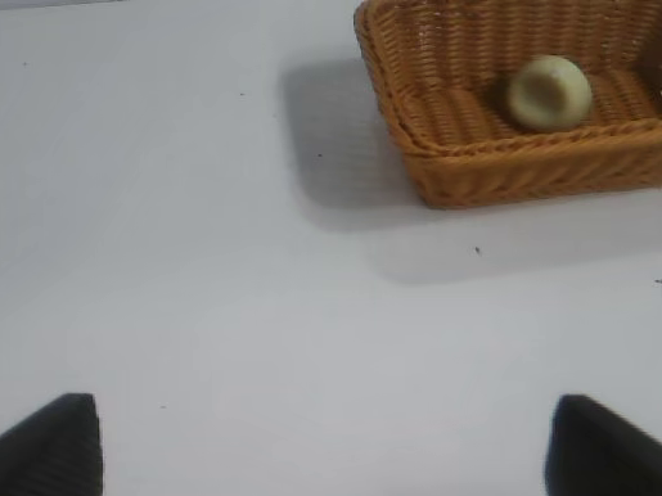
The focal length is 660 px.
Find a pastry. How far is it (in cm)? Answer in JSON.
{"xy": [548, 94], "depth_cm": 47.1}
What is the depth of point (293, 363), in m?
0.391
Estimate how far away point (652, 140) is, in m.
0.390
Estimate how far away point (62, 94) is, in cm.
54.4
